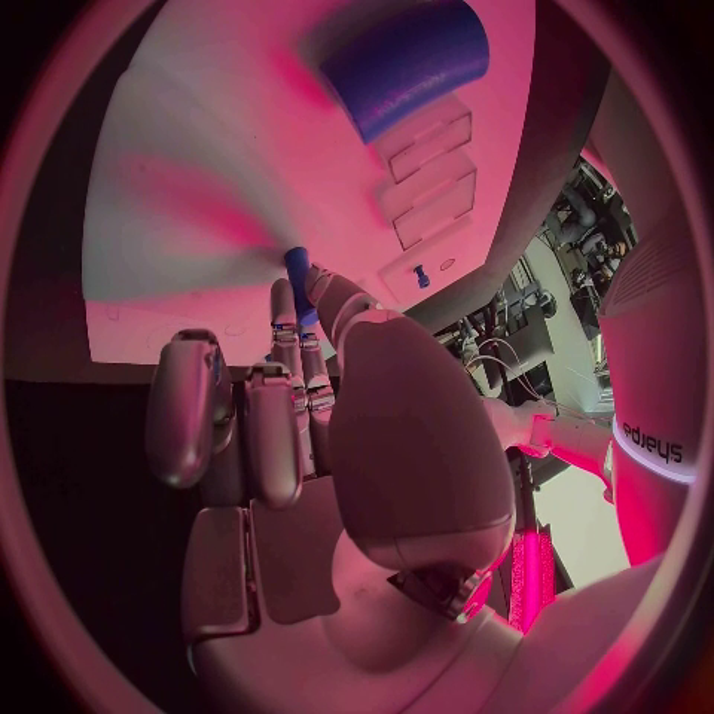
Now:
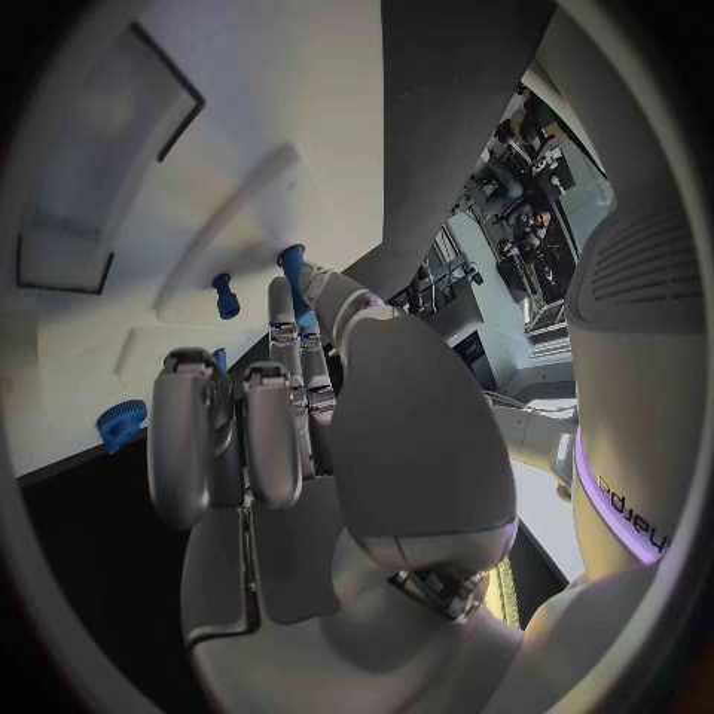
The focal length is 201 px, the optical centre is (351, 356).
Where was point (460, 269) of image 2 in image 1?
[533, 297]
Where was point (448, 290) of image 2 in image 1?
[521, 316]
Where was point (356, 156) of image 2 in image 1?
[486, 220]
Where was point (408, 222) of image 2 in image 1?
[499, 252]
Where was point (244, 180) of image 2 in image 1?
[449, 226]
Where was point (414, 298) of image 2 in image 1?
[491, 319]
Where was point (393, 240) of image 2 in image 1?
[488, 264]
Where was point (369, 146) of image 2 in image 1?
[492, 215]
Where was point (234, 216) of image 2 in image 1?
[439, 239]
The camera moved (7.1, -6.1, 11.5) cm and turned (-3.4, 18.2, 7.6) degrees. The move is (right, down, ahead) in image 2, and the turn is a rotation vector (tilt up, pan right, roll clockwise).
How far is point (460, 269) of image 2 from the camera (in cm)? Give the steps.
In image 1: (533, 297)
Lens distortion: too large to triangulate
Estimated depth ≈ 143.0 cm
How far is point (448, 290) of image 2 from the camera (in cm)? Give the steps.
In image 1: (521, 316)
Lens distortion: too large to triangulate
Estimated depth ≈ 143.0 cm
